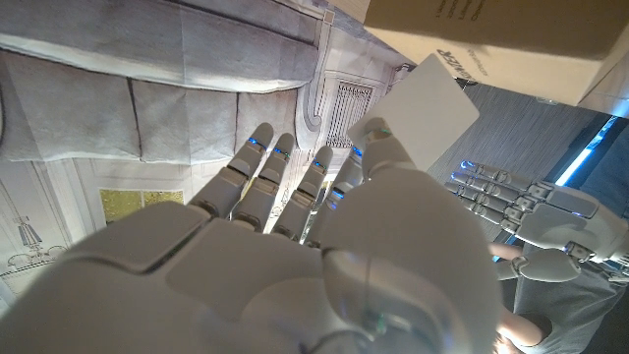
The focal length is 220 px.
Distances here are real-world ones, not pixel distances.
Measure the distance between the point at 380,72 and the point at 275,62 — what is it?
1.223ft

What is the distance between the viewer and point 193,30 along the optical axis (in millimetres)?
391

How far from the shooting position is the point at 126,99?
40.0 cm

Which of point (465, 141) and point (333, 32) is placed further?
point (465, 141)

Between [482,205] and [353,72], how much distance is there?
0.452 m

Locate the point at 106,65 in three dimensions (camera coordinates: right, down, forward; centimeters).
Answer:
(-34.7, -18.4, 37.1)

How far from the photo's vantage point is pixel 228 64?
44.0 cm

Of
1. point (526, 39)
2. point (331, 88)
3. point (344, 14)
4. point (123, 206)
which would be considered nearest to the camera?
point (526, 39)

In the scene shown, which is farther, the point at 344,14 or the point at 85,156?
the point at 344,14

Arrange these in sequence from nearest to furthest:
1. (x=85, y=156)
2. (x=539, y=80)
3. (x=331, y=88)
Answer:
(x=539, y=80) → (x=85, y=156) → (x=331, y=88)

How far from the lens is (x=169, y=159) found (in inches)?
18.32

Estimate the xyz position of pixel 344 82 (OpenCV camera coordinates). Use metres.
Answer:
(0.100, -0.270, 0.636)

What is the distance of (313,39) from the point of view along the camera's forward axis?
528 millimetres

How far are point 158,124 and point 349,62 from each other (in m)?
0.495

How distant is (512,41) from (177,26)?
1.525ft

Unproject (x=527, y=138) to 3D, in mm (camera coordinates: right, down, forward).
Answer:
(1602, -300, 1607)

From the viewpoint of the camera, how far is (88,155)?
0.417 metres

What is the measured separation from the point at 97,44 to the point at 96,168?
21.2 cm

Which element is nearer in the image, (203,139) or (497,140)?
(203,139)

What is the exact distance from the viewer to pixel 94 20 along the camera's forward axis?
34.3 cm

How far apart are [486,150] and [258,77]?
6.562 feet

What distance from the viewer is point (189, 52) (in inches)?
15.76

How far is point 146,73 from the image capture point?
391 millimetres
